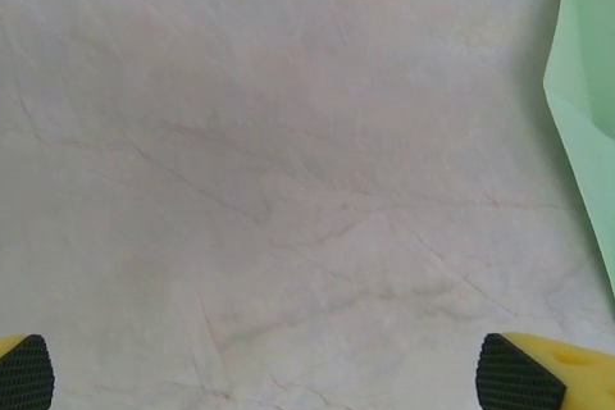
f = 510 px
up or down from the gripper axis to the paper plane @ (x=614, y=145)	down
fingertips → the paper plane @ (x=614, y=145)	25.4 centimeters
